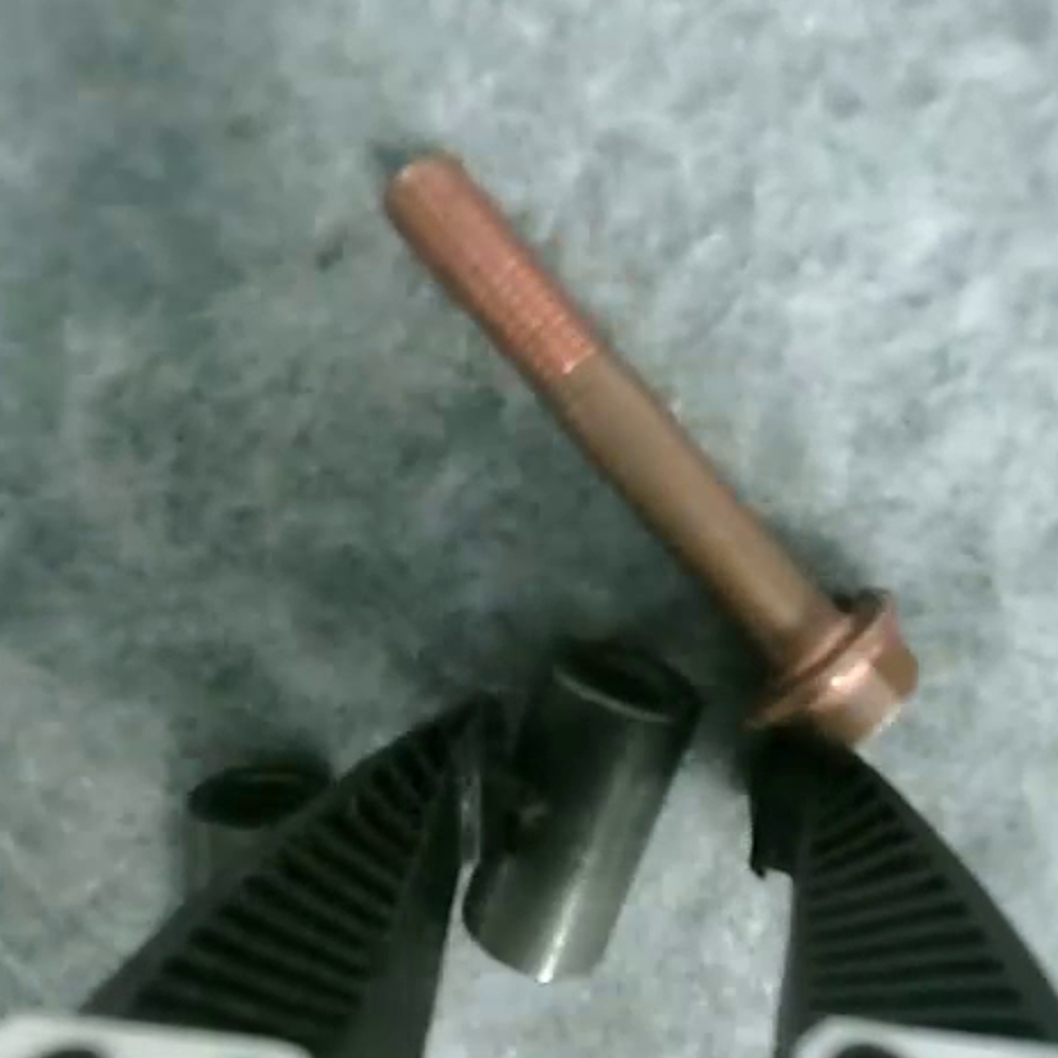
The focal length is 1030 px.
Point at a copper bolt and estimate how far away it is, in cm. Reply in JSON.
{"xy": [622, 437], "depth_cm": 12.0}
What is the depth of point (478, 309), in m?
0.12
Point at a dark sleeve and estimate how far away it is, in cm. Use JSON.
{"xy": [588, 803], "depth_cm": 11.4}
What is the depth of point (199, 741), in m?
0.14
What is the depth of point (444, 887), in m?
0.11
